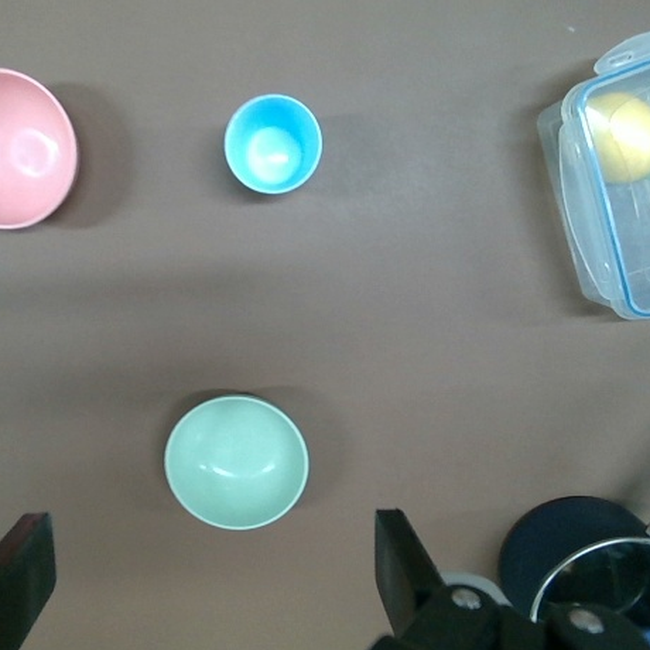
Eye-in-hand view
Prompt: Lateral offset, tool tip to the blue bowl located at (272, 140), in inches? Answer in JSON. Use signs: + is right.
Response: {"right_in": 1.3}

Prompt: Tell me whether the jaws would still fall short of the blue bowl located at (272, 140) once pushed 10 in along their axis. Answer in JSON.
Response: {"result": true}

